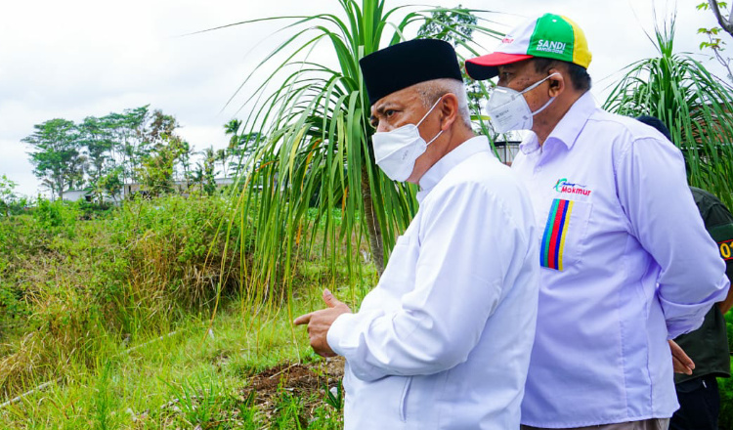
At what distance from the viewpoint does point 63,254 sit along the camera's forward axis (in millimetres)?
6914

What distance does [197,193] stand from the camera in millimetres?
7566

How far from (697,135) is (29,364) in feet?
19.6

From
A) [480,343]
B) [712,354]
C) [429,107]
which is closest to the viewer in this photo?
[480,343]

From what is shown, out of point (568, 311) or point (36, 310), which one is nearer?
point (568, 311)

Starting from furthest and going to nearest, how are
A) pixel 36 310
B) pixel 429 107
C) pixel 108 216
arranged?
1. pixel 108 216
2. pixel 36 310
3. pixel 429 107

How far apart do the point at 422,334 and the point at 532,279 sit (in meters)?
0.29

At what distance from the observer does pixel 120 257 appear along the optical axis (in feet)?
20.3

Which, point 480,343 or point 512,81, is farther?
point 512,81

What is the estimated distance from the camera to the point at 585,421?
1.46 m

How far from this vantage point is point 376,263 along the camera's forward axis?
2.85m

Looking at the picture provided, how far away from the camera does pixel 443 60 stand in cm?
154

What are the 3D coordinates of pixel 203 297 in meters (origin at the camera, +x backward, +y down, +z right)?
(-6.57, 0.92, -1.82)

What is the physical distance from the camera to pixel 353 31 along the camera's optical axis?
276 cm

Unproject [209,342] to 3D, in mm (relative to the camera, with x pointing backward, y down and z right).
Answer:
(-4914, 1065, -1310)

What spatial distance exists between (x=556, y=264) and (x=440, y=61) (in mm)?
602

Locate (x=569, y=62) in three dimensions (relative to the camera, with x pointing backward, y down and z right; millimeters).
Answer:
(-1661, -432, 572)

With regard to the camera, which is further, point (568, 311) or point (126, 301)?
point (126, 301)

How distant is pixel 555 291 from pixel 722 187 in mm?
2937

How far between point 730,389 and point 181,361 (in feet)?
12.0

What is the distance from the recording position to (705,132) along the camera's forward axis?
4.40 meters

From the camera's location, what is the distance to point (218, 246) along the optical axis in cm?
698

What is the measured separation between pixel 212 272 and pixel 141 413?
340 cm
